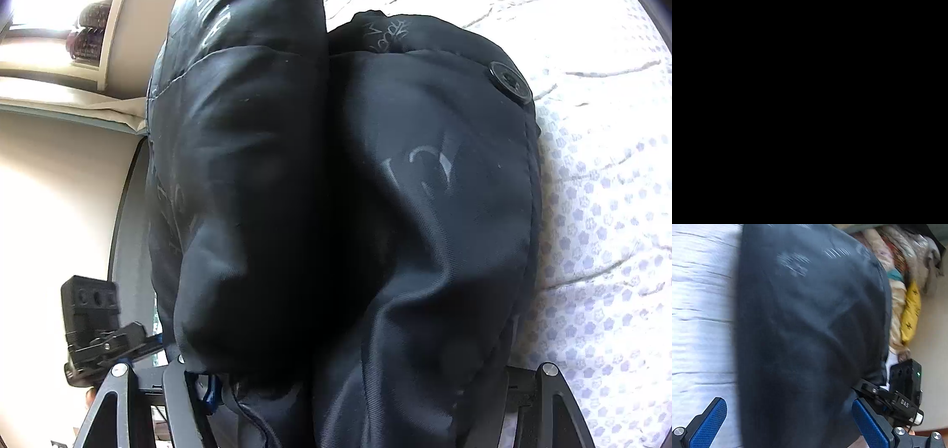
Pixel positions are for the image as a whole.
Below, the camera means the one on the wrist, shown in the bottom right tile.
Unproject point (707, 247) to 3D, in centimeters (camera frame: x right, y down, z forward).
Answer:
(-14.8, -14.4, 16.6)

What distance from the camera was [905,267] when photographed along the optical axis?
614 millimetres

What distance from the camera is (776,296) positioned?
121mm

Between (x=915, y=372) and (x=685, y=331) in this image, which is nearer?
(x=685, y=331)

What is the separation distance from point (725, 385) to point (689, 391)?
0.042 metres

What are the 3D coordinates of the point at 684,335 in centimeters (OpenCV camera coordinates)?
(-13.4, -0.6, 12.3)

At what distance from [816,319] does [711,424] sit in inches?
4.54

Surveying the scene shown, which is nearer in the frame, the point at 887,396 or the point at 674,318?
the point at 674,318

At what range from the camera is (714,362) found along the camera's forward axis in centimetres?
14.0

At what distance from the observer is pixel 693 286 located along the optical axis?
0.143m

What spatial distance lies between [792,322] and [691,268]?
163 mm

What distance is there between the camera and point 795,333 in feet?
0.403

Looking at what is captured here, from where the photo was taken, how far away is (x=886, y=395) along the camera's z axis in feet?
0.620

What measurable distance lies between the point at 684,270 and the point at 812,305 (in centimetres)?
17.3

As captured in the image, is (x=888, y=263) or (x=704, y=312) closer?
(x=704, y=312)

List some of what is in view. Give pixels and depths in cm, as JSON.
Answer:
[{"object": "dark navy padded jacket", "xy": [807, 341], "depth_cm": 12.7}]

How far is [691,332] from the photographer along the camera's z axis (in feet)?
0.429

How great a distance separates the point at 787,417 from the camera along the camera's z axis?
0.113m
